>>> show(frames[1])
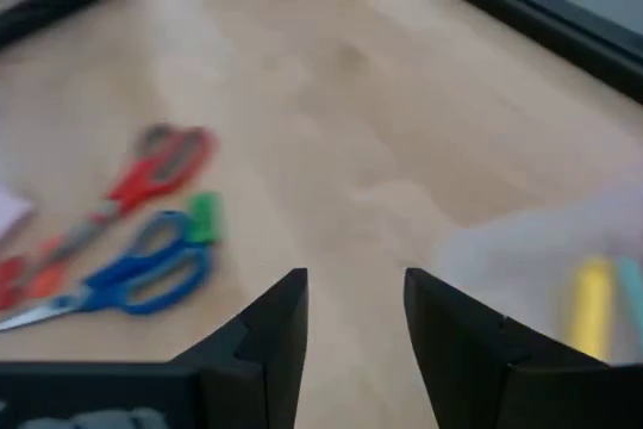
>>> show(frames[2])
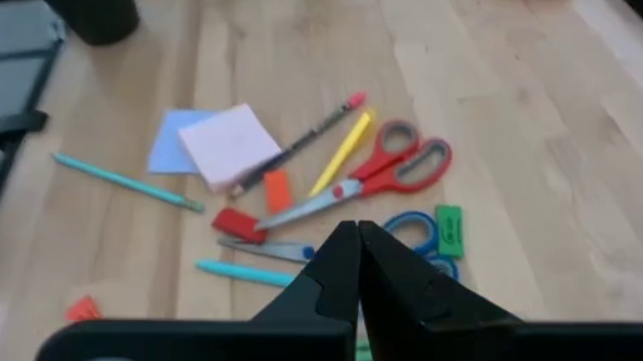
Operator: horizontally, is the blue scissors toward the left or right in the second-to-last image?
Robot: Left.
